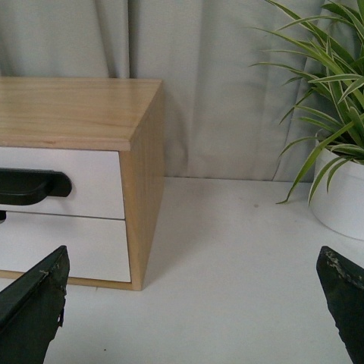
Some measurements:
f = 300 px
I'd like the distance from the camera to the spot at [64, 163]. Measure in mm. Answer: Approx. 285 millimeters
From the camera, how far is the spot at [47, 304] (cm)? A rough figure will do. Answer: Approx. 8 centimeters
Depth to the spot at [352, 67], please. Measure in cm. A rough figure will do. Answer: Approx. 45 centimeters
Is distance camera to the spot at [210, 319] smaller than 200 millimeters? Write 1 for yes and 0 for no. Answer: 0
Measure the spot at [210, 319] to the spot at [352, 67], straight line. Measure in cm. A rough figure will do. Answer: Approx. 40 centimeters
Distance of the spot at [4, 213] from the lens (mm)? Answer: Approx. 333 millimeters
